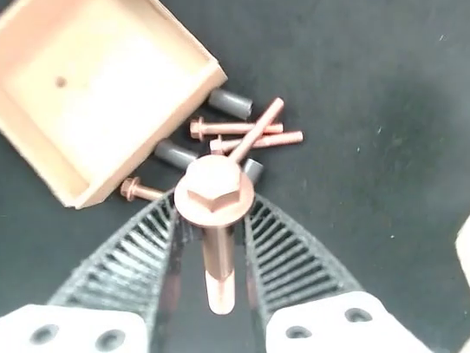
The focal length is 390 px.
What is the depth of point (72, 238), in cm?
32.9
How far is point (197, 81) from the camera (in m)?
0.305
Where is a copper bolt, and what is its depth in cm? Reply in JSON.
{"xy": [200, 129], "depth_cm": 33.3}
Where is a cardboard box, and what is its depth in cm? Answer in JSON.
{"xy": [91, 71], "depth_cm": 35.5}
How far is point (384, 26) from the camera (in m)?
0.330
